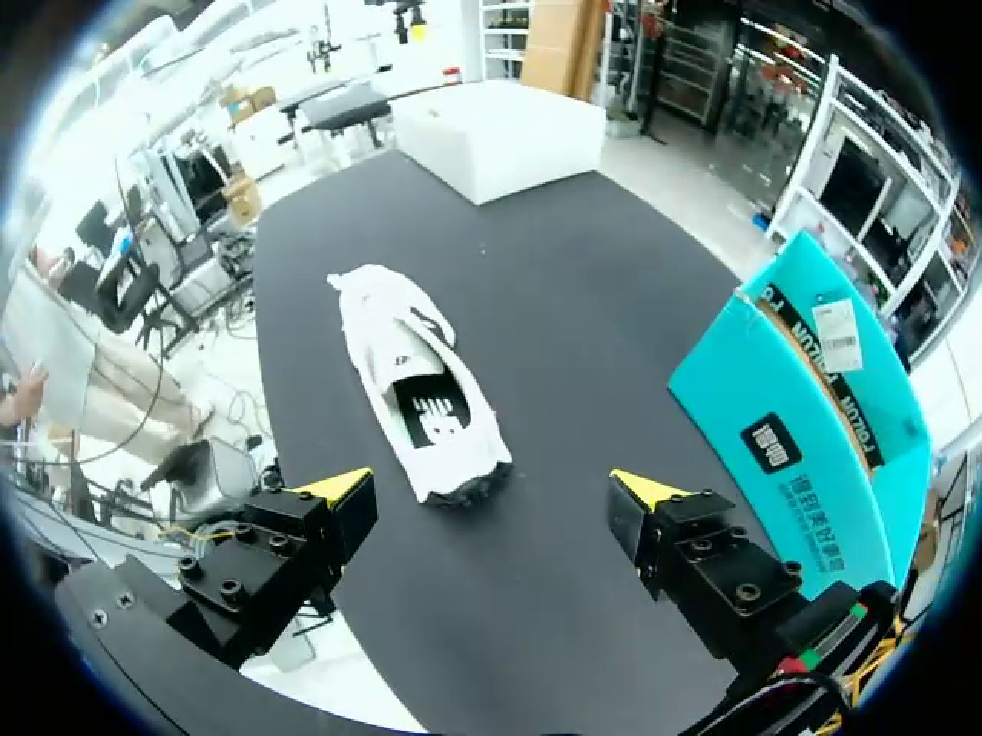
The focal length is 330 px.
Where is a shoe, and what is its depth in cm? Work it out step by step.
Pixel: (431, 407)
Edge pixels: (371, 404), (461, 360)
Size in the image = √((461 − 371)² + (404 − 360)²) = 100 px
Real size ≈ 8.0 cm
Depth = focal length × real size ÷ size in the image = 330 × 8.0 ÷ 100 = 26.4 cm
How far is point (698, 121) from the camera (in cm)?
282.6
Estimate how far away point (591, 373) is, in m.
0.339
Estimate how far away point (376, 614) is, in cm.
21.5
